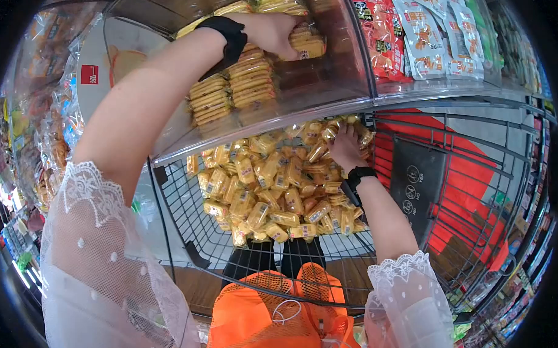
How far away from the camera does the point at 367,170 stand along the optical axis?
1.106 feet

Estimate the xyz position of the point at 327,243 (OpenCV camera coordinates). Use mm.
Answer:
(277, 393, 995)

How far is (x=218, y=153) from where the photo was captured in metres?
0.476

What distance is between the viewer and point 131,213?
2.413 ft

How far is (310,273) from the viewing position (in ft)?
1.459

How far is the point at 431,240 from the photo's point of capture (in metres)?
0.299

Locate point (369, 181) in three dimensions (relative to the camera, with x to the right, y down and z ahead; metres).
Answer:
(0.170, 0.014, 0.328)

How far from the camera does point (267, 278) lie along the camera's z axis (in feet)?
1.438

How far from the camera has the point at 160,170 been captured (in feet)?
1.185

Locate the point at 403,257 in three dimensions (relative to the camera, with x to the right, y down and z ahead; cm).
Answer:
(16.9, 11.3, 19.5)

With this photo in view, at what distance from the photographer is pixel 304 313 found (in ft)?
0.961

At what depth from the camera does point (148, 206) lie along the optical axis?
0.804 metres
